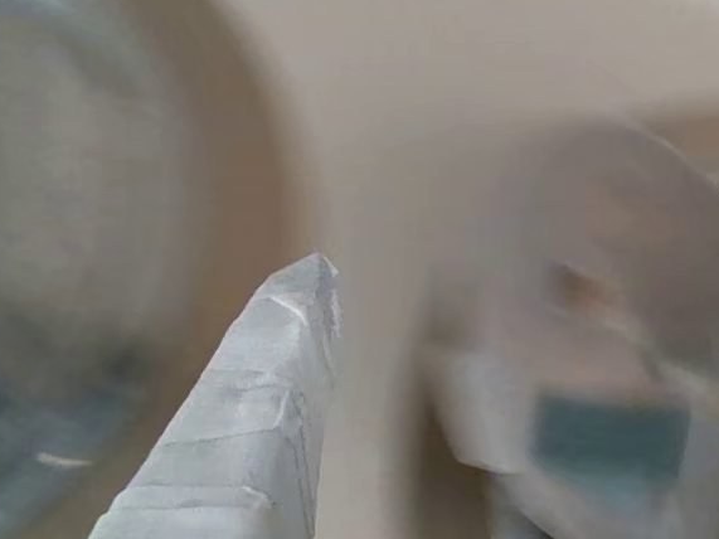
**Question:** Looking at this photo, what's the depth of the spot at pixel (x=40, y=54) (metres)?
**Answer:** 0.289

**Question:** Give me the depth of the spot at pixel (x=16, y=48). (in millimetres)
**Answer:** 289

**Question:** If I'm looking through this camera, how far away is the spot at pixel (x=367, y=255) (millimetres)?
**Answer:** 267

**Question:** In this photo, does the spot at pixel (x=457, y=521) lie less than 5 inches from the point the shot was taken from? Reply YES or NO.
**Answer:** NO.

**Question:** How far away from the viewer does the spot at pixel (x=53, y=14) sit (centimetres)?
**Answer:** 29.5

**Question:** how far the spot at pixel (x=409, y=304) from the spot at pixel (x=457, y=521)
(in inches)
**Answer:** 2.7

